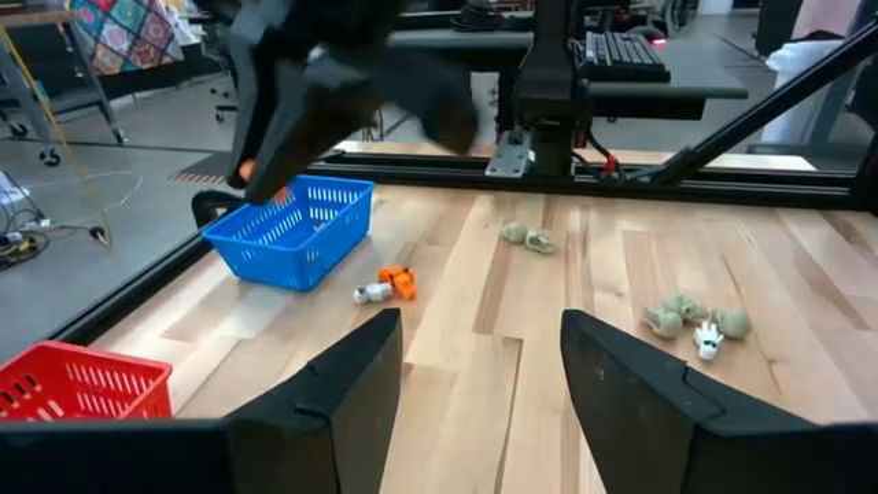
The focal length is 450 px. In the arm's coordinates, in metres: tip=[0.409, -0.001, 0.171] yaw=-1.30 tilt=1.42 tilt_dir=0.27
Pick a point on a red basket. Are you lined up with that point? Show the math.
Red basket: at (65, 382)
Spot straight below the gripper: below the image
Error right in the image ~ -0.272 m
Error up in the image ~ 0.134 m
Image right, in the arm's axes = (cos(yaw), sin(yaw)) = (cos(-1.30), sin(-1.30)) = (0.267, -0.964)
Image up, in the arm's axes = (-sin(yaw), cos(yaw)) = (0.964, 0.267)
Move = error right * image right + error up * image up = -0.272 * (0.267, -0.964) + 0.134 * (0.964, 0.267) = (0.057, 0.298) m
Goal = tip + move = (0.409, -0.001) + (0.057, 0.298) = (0.466, 0.297) m
Distance to move = sqrt(0.057**2 + 0.298**2) = 0.303 m
Lined up (within 0.02 m)? 0.303 >= 0.02, so no
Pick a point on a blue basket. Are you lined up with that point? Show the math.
Blue basket: at (276, 253)
Spot straight below the gripper: below the image
Error right in the image ~ -0.161 m
Error up in the image ~ 0.260 m
Image right, in the arm's axes = (cos(yaw), sin(yaw)) = (cos(-1.30), sin(-1.30)) = (0.267, -0.964)
Image up, in the arm's axes = (-sin(yaw), cos(yaw)) = (0.964, 0.267)
Move = error right * image right + error up * image up = -0.161 * (0.267, -0.964) + 0.260 * (0.964, 0.267) = (0.208, 0.225) m
Goal = tip + move = (0.409, -0.001) + (0.208, 0.225) = (0.617, 0.224) m
Distance to move = sqrt(0.208**2 + 0.225**2) = 0.306 m
Lined up (within 0.02 m)? 0.306 >= 0.02, so no
